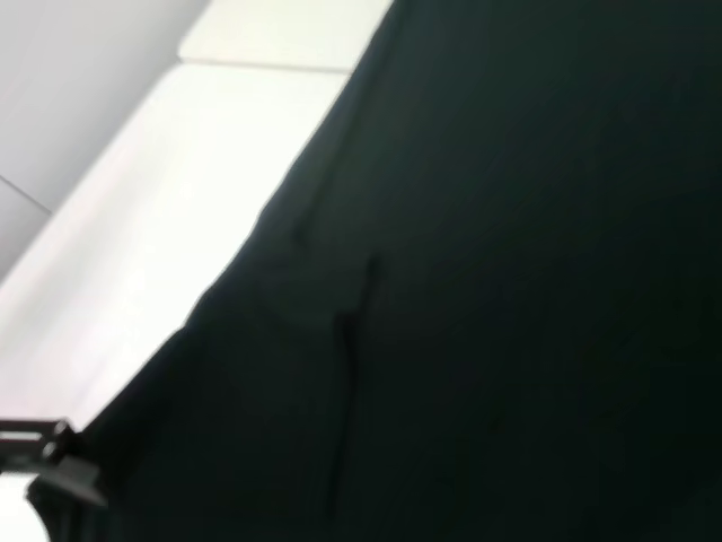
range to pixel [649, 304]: 31.6 cm
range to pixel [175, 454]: 42.1 cm
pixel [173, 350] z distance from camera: 47.1 cm
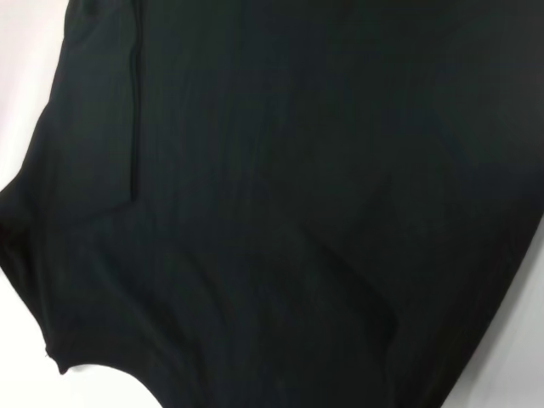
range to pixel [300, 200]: 27.5 cm
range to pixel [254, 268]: 29.0 cm
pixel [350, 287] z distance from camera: 24.6 cm
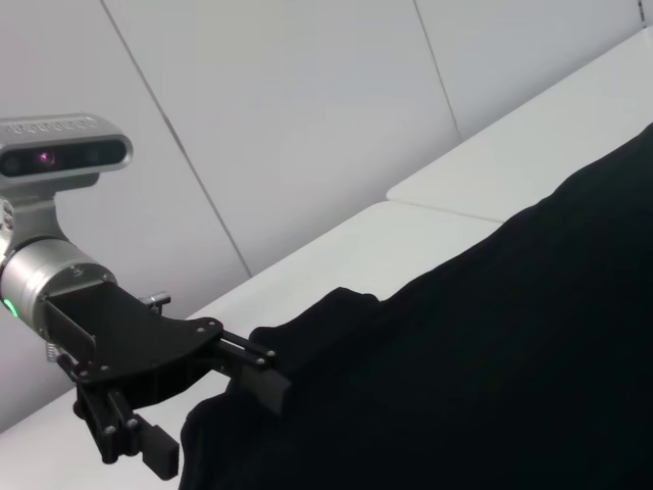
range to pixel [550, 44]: 96.3 cm
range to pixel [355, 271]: 68.9 cm
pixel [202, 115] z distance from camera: 78.9 cm
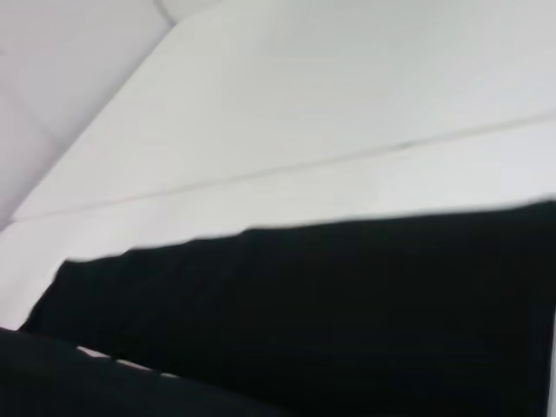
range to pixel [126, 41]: 107.7 cm
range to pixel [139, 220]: 61.3 cm
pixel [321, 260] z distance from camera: 39.3 cm
